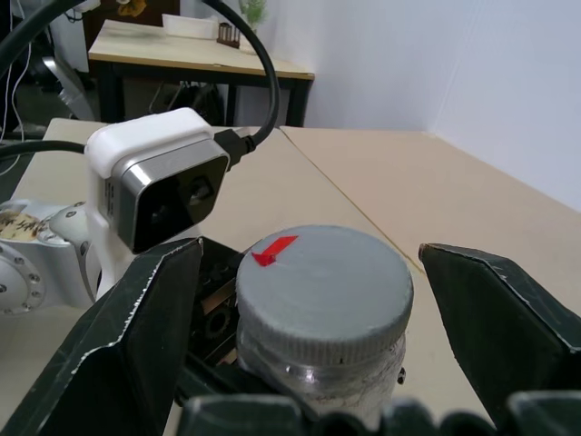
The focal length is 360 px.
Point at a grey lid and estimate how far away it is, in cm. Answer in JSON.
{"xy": [322, 291], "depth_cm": 8.2}
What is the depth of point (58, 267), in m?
0.190
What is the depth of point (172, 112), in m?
0.131
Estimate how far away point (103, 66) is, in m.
1.048
